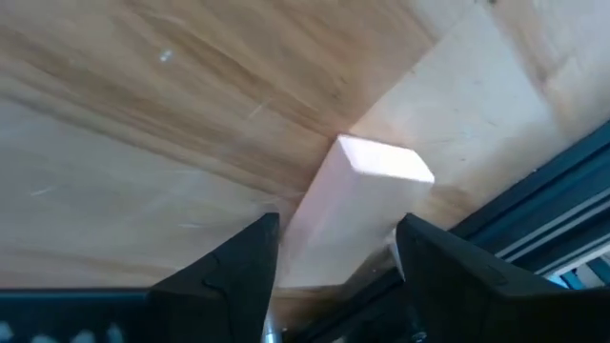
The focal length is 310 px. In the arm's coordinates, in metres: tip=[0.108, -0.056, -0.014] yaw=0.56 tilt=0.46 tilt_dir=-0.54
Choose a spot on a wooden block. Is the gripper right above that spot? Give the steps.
Wooden block: pixel (355, 211)
Where the gripper would land: (341, 224)
Offset right in the picture ≈ 0.001 m
Offset up in the picture ≈ 0.017 m
Picture right, in the arm's axes = (cos(yaw), sin(yaw)) = (cos(0.56), sin(0.56)) = (0.847, 0.531)
Picture up, in the arm's axes = (-sin(yaw), cos(yaw)) = (-0.531, 0.847)
Move = offset right · picture right + offset up · picture up = 0.001 · (0.847, 0.531) + 0.017 · (-0.531, 0.847) = (-0.008, 0.015) m
New position = tip + move = (0.108, -0.056) + (-0.008, 0.015) = (0.100, -0.041) m
Length of the move = √((-0.008)² + 0.015²) = 0.017 m
Lined up (within 0.02 m)? 0.017 < 0.02, so yes
